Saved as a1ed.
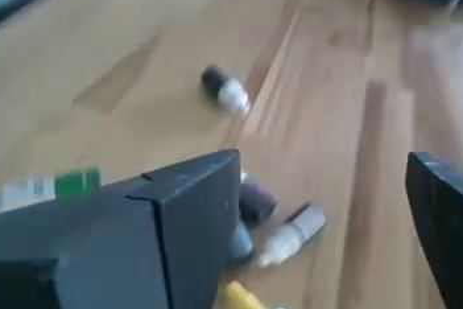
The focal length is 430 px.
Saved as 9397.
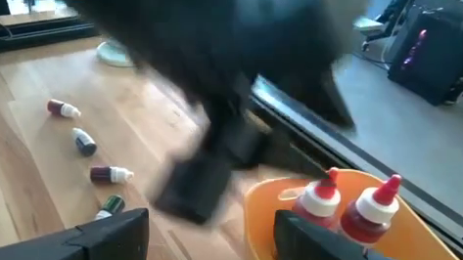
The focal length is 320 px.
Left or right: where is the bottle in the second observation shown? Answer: Right
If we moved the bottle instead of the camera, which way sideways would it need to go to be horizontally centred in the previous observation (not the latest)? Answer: Left
